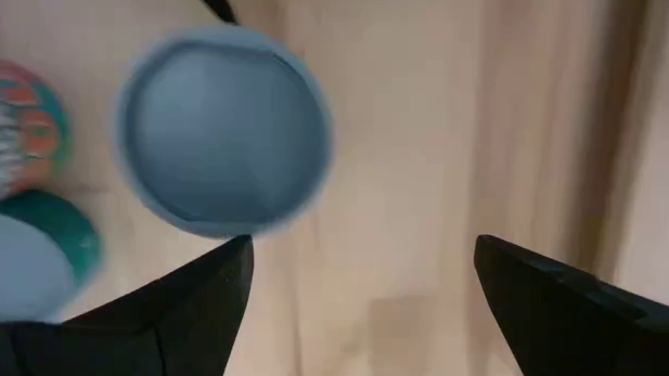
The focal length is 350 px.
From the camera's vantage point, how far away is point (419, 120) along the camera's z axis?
0.199m

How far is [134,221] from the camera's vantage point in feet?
0.620

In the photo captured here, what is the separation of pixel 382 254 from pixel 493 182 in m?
0.083

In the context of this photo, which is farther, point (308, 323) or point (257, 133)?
point (308, 323)

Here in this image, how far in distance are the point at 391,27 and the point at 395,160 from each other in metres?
0.072

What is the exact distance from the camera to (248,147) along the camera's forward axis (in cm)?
11.1

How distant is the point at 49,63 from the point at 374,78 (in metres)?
0.157

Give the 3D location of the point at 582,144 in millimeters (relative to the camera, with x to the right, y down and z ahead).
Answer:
(158, -28, 220)

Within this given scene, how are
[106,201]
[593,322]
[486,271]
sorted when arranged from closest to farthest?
[593,322], [486,271], [106,201]

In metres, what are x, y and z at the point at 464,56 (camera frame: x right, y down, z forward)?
(0.073, -0.073, 0.194)

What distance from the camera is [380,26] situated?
7.20 inches

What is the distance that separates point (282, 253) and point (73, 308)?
4.68 inches

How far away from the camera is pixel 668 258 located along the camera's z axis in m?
0.198

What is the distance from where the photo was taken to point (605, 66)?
20.9 cm

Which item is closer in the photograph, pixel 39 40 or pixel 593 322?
pixel 593 322

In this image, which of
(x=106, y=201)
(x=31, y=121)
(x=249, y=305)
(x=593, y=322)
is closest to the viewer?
(x=593, y=322)

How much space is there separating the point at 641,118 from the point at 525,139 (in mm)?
55

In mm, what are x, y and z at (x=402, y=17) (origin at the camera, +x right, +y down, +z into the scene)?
(36, -90, 184)

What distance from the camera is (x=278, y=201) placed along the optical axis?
113mm

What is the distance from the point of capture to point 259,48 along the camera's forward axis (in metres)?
0.099

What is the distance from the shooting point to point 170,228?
0.193 metres

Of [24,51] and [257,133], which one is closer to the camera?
[257,133]

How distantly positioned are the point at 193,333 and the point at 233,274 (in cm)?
2.0
